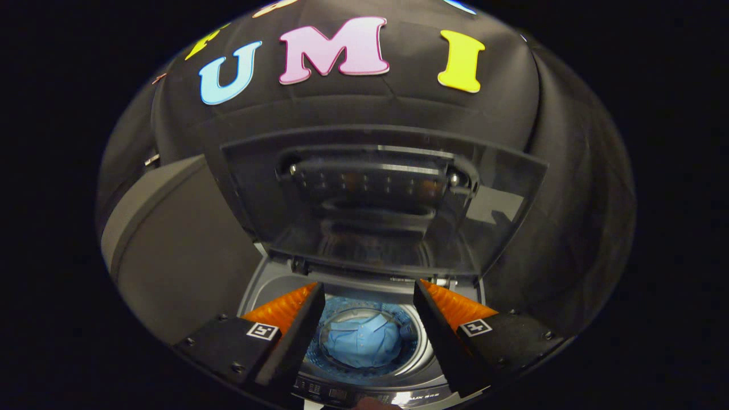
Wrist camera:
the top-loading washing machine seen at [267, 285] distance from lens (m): 0.25
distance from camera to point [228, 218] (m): 0.23
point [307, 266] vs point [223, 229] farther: point [307, 266]
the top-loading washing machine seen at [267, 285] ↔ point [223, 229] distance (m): 0.13
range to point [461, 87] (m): 0.43
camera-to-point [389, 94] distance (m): 0.48
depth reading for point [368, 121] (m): 0.55
